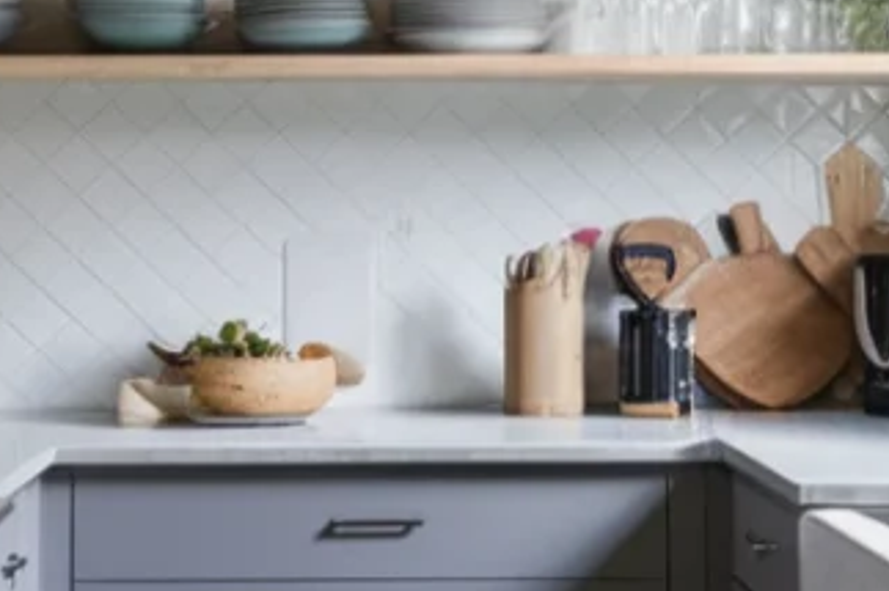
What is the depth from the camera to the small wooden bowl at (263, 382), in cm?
308.8
